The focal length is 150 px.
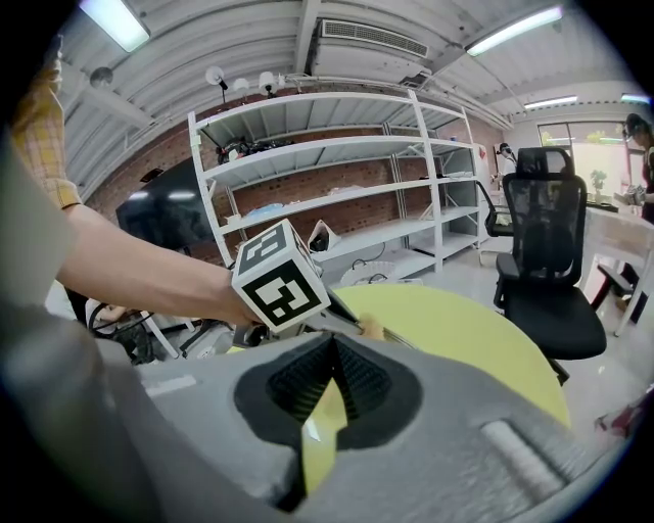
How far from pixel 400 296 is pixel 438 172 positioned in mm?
2692

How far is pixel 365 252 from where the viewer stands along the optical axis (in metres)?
2.007

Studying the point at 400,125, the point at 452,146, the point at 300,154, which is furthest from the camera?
the point at 400,125

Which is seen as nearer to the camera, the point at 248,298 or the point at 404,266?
the point at 248,298

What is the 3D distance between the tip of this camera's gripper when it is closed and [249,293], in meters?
0.069

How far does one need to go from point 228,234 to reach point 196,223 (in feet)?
1.600

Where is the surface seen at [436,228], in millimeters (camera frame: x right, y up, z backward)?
(1128, 307, -1442)

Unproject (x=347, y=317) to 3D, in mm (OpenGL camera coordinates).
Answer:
(29, -97, -241)

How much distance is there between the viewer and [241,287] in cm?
12.2

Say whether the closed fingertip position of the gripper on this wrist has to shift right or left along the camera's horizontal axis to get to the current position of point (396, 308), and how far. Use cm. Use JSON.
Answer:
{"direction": "right", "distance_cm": 15.3}

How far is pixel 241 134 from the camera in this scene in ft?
3.729

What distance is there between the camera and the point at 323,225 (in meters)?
1.310

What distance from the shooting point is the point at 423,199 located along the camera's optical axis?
6.769ft

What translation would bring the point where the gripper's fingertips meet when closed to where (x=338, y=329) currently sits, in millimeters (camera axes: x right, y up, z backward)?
(18, -43, -89)

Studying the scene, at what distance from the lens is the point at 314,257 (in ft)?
3.995

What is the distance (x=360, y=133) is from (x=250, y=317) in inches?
86.65

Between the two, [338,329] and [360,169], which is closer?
[338,329]

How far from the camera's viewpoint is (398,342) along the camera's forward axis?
0.230 meters

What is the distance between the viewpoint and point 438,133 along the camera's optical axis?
5.667 ft

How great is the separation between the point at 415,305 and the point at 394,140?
4.664 feet

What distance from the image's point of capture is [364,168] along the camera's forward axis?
1.759 metres

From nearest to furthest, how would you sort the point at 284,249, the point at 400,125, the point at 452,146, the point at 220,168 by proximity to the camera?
the point at 284,249
the point at 220,168
the point at 452,146
the point at 400,125

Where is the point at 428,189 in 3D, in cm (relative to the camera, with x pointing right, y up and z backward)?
(151.3, 104.3, -204.2)

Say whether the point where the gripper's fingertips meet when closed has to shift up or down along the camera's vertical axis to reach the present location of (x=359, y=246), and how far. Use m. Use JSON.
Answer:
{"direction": "up", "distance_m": 0.142}

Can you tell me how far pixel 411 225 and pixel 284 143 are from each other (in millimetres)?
1400

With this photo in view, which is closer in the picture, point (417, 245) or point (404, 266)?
point (404, 266)

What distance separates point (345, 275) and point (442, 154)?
2.448 metres
